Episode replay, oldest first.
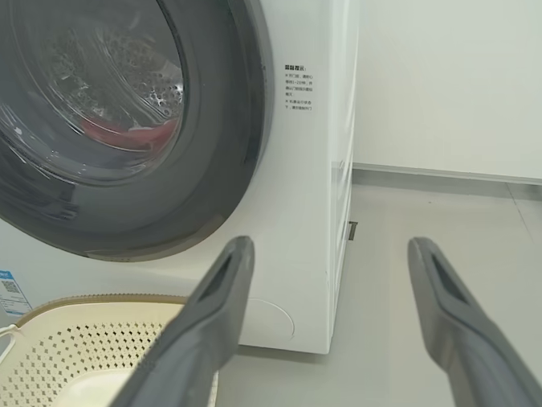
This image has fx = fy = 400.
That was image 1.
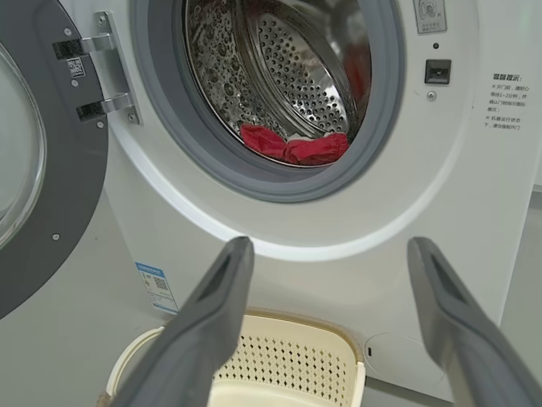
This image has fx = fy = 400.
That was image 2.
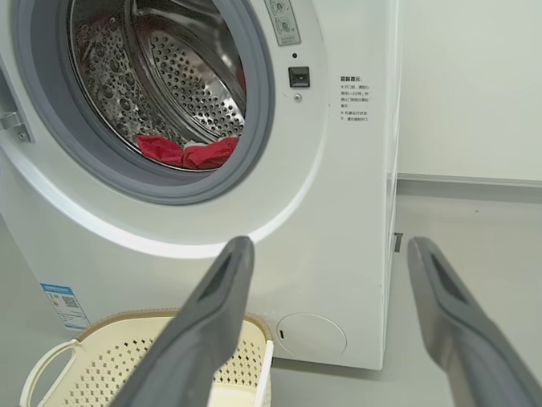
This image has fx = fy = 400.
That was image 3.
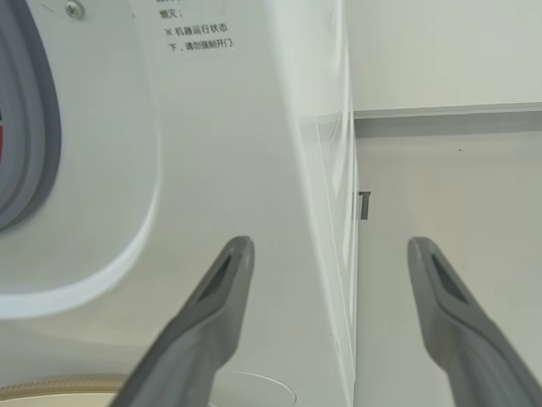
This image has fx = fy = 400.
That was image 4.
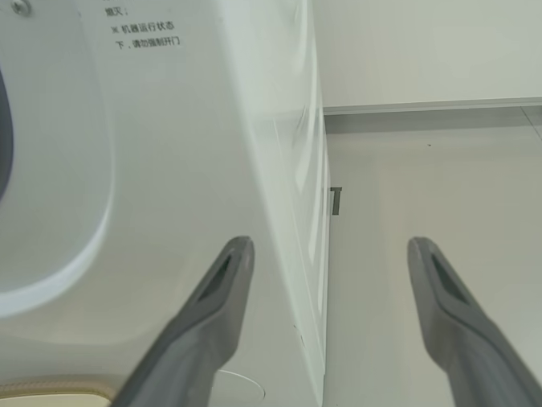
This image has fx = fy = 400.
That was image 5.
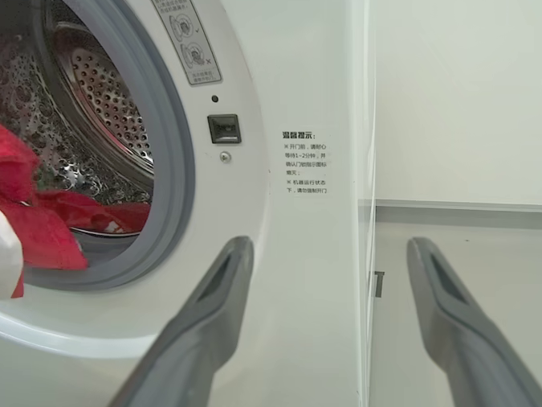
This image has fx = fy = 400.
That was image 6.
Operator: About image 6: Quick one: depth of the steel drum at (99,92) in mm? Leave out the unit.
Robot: 737
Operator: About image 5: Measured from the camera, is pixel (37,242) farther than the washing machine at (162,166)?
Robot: Yes.
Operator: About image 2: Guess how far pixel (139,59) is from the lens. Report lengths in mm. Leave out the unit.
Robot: 506
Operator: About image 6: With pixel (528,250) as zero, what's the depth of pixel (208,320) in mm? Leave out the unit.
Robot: -755
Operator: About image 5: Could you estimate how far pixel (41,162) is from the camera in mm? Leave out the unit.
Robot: 262
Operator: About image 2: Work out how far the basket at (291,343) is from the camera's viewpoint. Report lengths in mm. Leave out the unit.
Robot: 550
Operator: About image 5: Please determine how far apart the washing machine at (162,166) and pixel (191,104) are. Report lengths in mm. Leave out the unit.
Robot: 44
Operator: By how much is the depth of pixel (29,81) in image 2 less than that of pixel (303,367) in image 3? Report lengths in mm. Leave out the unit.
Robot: 201
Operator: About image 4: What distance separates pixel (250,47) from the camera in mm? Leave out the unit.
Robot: 185
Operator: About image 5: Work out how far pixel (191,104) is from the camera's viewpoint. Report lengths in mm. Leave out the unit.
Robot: 205
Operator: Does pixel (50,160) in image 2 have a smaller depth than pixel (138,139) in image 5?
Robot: No.
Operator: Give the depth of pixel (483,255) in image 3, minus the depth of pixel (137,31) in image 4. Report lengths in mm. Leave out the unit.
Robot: 661
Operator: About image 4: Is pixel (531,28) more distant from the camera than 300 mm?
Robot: Yes.
